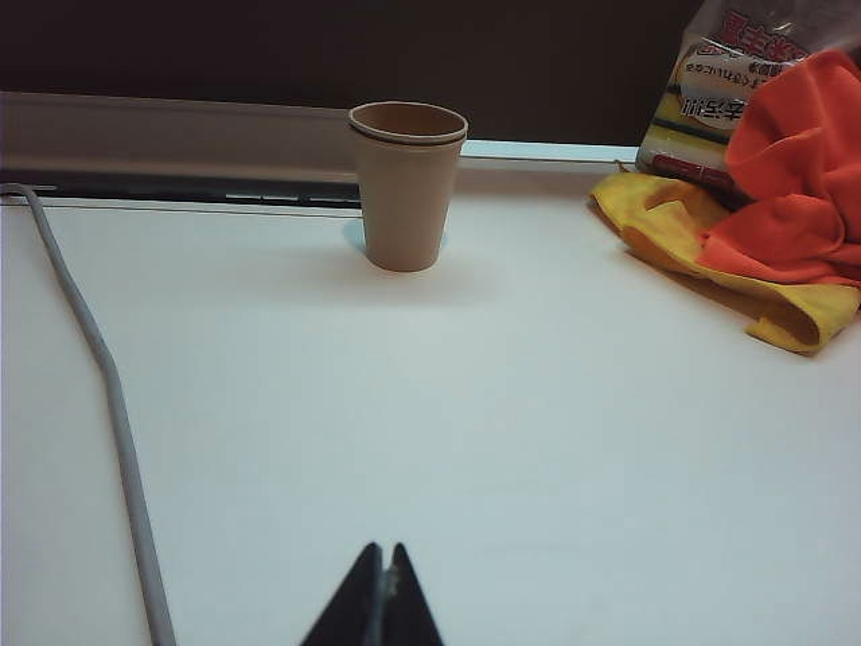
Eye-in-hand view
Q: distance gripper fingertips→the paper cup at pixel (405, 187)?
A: ~31.9 cm
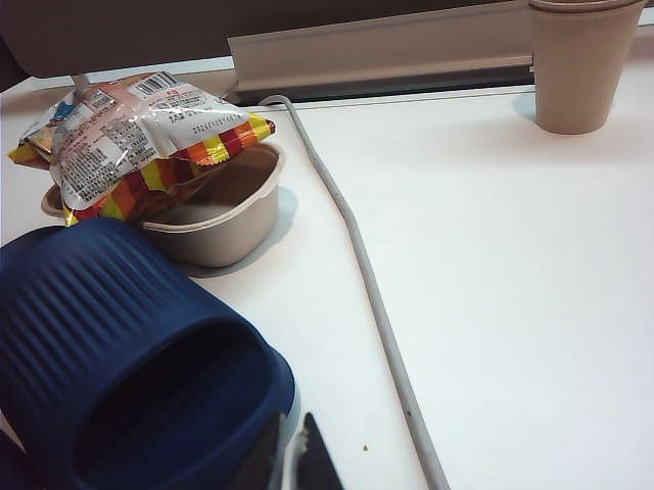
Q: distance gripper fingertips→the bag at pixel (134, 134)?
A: ~23.4 cm
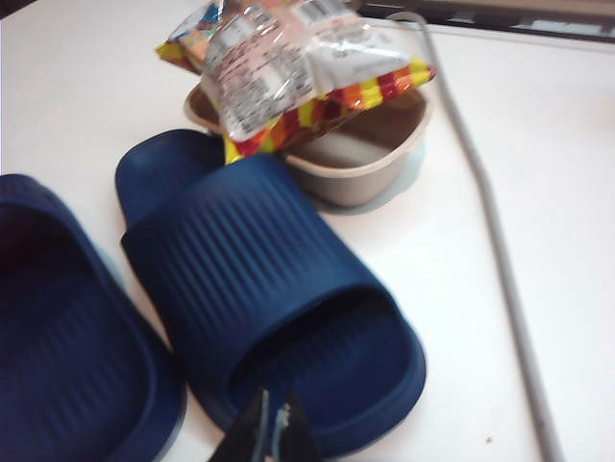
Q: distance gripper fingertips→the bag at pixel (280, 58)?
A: ~20.9 cm
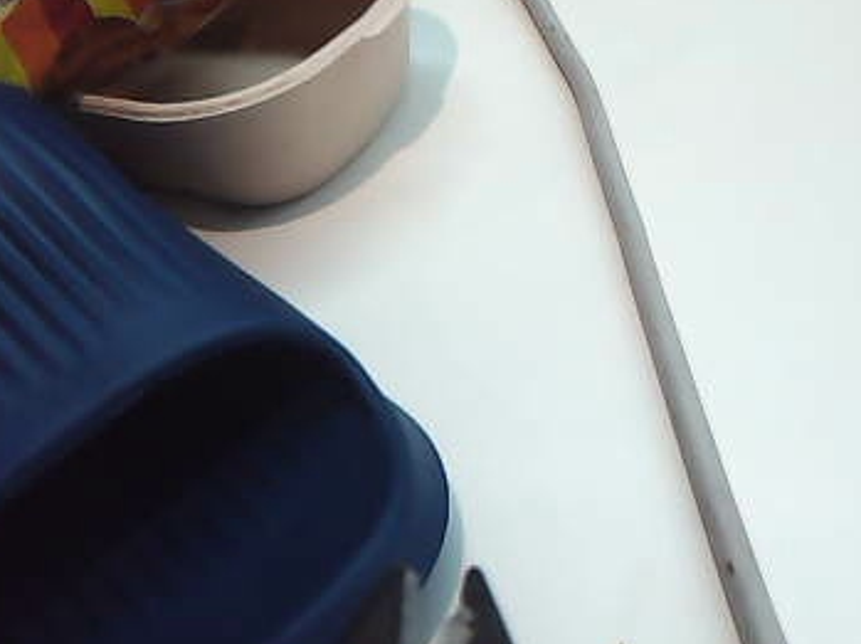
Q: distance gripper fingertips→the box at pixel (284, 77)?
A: ~20.3 cm
